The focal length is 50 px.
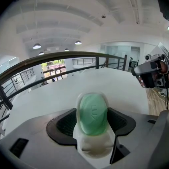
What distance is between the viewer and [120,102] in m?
0.183

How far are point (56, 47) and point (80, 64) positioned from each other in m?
3.757

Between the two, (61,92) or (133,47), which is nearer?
(61,92)

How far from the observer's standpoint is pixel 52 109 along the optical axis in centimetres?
18.6

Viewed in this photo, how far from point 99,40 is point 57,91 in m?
5.169

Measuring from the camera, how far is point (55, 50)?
16.853 feet

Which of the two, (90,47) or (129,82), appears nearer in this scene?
(129,82)

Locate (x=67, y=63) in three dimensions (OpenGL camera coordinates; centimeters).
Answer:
(-274.0, 322.1, -741.5)

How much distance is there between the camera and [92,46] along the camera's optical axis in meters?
4.395

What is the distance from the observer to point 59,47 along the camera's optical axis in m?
5.434

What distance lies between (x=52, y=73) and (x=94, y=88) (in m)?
8.749

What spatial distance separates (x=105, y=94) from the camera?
245 millimetres

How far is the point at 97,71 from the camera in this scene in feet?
2.156

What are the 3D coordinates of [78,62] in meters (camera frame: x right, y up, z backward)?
(-0.882, 3.103, -6.945)

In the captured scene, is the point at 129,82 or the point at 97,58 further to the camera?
the point at 97,58

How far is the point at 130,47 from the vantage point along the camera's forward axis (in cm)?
292.0

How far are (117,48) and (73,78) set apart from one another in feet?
20.267
